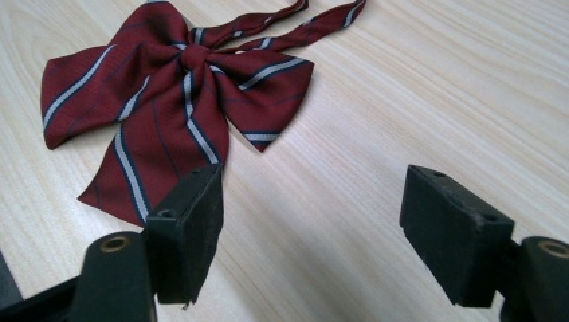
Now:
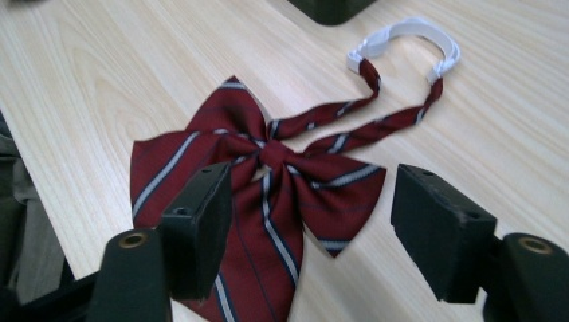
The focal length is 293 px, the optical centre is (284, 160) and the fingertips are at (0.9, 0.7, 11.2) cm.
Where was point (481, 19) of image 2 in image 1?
out of view
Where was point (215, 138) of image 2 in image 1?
[134, 45]
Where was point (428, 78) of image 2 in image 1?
out of view
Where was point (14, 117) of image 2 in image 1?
out of view
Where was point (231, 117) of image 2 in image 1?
[153, 29]
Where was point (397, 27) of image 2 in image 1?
out of view
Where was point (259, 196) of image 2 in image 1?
[181, 97]
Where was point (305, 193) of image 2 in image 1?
[228, 89]
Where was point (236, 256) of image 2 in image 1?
[153, 154]
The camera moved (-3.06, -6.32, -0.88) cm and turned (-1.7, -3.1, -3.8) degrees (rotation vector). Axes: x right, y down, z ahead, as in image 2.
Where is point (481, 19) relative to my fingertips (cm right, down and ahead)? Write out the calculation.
In image 1: out of view, so can't triangulate
Depth by eye ~ 21.9 cm
Right of the camera ~ 14.9 cm
Down from the camera ~ -10.7 cm
From the fingertips = (right, down, depth) - fingertips = (14.9, -10.7, 21.9) - (0.9, 0.7, 11.2) = (14.0, -11.4, 10.7) cm
Between the fingers? no
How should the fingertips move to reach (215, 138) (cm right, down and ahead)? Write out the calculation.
In image 1: (134, 45)
Lens distortion: small
Without the rotation = (134, 45) rotated by (1.7, 3.1, 3.8) degrees = (160, 29)
Shift in y = 29 - 138 = -109 px
Pixels from centre = 29 - 160 = -131 px
Depth = (focal length * move down - pixels from centre * move ahead) / shift = (293 * (-6.32) - (-131) * (-0.88)) / (-109) = (-1851.76 - 115.28) / (-109) = -1967.04 / (-109) = 18.0 cm
Right of the camera = (x - centre x) * depth / focal length = (215 - 284) * 18.0 / 293 = -4.2 cm
Down from the camera = (y - centre y) * depth / focal length = (138 - 160) * 18.0 / 293 = -1.4 cm
From the fingertips = (right, down, depth) - fingertips = (-4.2, -1.4, 18.0) - (0.9, 0.7, 11.2) = (-5.1, -2.1, 6.8) cm
Between the fingers? no
